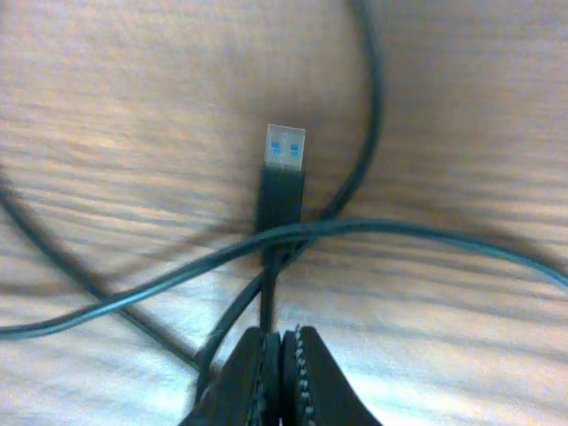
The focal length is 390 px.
Q1. What distance is pixel 167,150 from the camera at? Reply in plain English.
A1. Pixel 167,150 appears at a camera distance of 142 mm.

Q2. Looking at this photo, what's the depth of pixel 431,134? Reply in plain English.
A2. Along the camera's viewing axis, pixel 431,134 is 138 mm out.

Q3. Tell me the distance from the camera to pixel 156,199. Reply in plain English.
A3. In this image, the depth of pixel 156,199 is roughly 143 mm.

Q4. How far is pixel 172,344 from me, looking through this camera? Reply in plain English.
A4. The camera depth at pixel 172,344 is 142 mm.

Q5. From this vantage point, how far off is pixel 436,224? Reply in plain English.
A5. Pixel 436,224 is at a depth of 138 mm.

Q6. Checking: how far is pixel 428,391 from my camera right now? Reply in plain English.
A6. The photo places pixel 428,391 at a depth of 137 mm.

Q7. What's the depth to pixel 452,92? Reply in plain English.
A7. The depth of pixel 452,92 is 138 mm.

